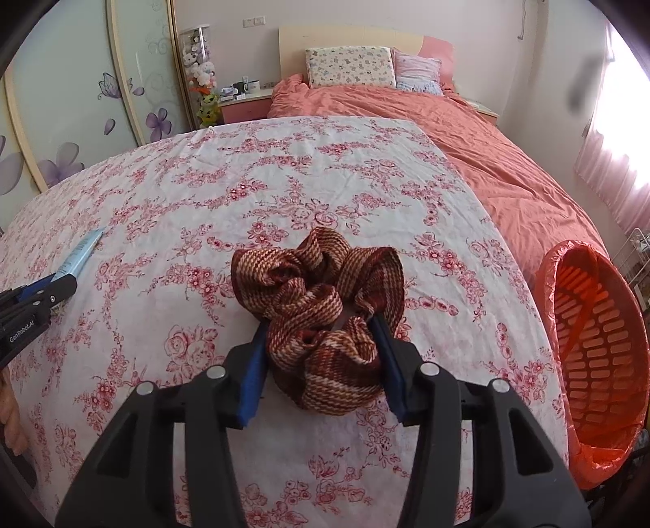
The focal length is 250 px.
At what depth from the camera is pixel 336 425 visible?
0.320ft

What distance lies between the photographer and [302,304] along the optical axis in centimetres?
10.4

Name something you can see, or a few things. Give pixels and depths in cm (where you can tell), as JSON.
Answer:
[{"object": "brown striped scrunchie", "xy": [320, 317], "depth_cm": 10.2}, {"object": "salmon duvet", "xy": [487, 154], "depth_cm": 87.9}, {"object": "orange trash basket", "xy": [597, 358]}]

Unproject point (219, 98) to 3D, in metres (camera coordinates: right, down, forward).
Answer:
(-0.808, -1.299, 1.496)

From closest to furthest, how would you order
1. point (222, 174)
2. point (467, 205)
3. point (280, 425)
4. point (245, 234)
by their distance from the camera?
point (280, 425) < point (245, 234) < point (467, 205) < point (222, 174)

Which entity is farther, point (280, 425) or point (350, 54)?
point (350, 54)

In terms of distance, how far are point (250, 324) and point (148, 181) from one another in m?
0.246

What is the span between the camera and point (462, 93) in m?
1.776

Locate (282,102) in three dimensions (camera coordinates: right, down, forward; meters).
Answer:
(-0.233, -0.940, 1.209)

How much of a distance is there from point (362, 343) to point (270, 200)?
146 millimetres

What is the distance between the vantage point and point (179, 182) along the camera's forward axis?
0.227 m

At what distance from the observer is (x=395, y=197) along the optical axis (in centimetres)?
20.0

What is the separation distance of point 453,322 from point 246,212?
16.7cm

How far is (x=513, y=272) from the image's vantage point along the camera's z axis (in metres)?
0.150

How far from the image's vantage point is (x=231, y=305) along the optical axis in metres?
0.138

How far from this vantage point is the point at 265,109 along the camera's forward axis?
5.078 ft

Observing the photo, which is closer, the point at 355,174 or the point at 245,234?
the point at 245,234

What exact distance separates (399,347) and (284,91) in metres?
1.745
